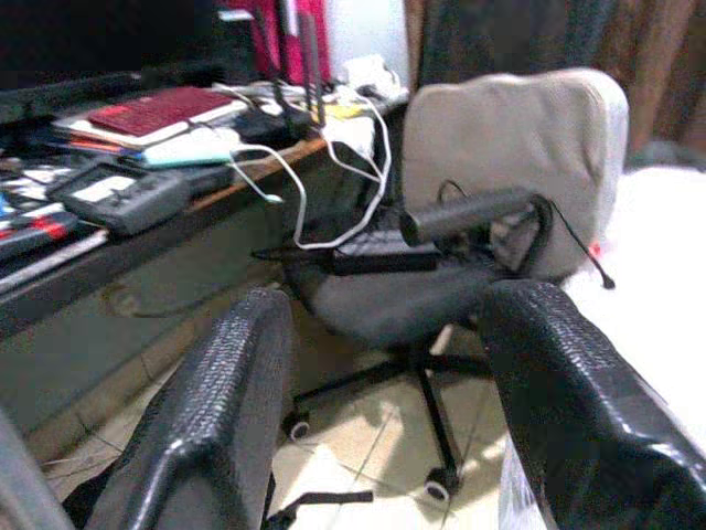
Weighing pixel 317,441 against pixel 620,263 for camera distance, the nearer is pixel 620,263.
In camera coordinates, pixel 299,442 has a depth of 109.3 centimeters.
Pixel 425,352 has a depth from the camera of 119.7 centimeters.
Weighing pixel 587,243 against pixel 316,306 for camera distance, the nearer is pixel 587,243.
